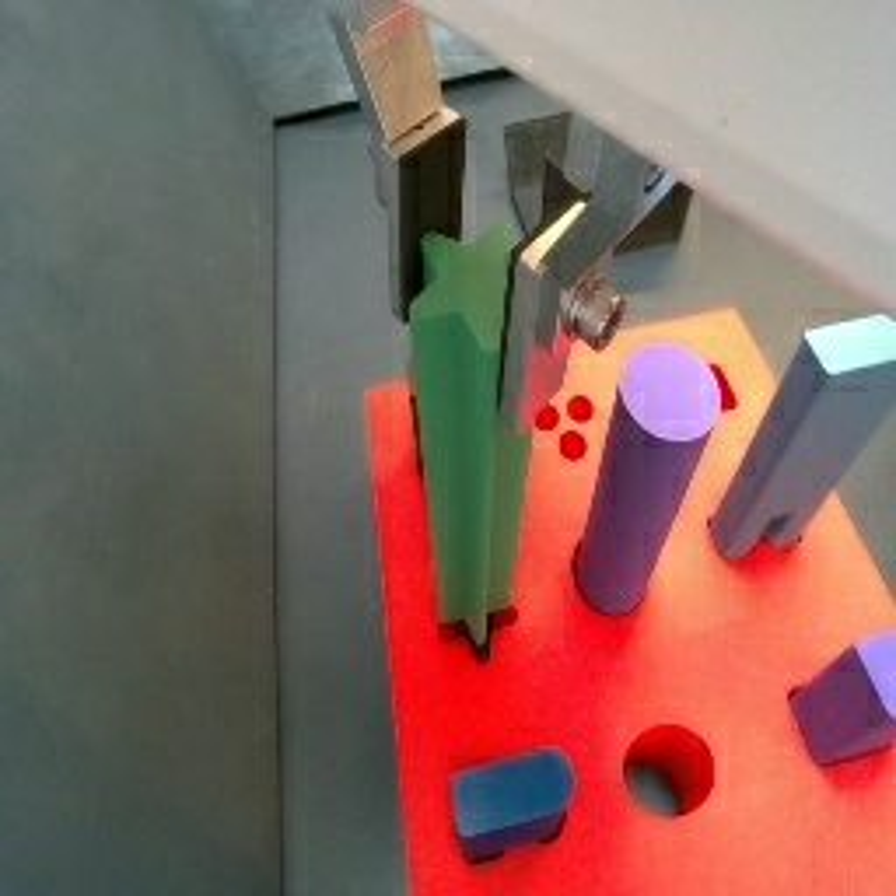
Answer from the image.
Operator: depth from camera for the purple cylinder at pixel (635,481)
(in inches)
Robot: 7.5 inches
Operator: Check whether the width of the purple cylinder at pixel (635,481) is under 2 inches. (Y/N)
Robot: Y
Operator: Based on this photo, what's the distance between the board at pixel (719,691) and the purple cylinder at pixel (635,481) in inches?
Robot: 3.9 inches
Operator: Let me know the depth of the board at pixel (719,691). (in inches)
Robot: 9.2 inches
